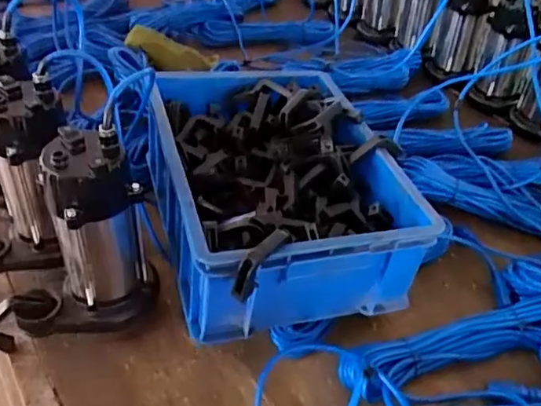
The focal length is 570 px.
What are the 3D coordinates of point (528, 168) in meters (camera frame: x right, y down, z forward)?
(0.463, -0.062, 1.010)

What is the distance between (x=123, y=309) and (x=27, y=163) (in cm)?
21.1

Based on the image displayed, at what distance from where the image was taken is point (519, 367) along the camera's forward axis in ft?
2.453

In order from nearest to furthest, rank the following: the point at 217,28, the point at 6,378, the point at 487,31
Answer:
the point at 6,378 < the point at 487,31 < the point at 217,28

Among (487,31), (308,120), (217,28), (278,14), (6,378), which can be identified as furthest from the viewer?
(278,14)

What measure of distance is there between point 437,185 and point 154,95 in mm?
501

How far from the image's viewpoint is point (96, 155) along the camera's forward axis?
618 millimetres

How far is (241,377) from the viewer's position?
2.381 ft

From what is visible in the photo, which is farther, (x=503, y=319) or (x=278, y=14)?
(x=278, y=14)

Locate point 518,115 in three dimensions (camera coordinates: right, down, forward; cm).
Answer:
(54.9, -19.3, 124.3)

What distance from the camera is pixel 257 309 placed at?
0.669 m

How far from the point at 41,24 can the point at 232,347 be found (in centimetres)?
96.8

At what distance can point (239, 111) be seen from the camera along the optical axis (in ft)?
2.925

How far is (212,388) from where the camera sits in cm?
69.0

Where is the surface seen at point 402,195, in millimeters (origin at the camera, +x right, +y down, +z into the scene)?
(179, -10, 767)

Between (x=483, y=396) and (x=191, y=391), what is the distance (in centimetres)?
35.7

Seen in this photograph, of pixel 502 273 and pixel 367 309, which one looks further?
pixel 502 273

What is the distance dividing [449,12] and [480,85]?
0.183 m

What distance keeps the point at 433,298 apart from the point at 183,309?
362 mm

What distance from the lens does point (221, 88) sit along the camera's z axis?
2.893ft

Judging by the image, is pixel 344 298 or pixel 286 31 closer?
pixel 344 298

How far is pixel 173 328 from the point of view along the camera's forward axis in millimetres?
771

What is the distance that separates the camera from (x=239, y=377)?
2.380 feet
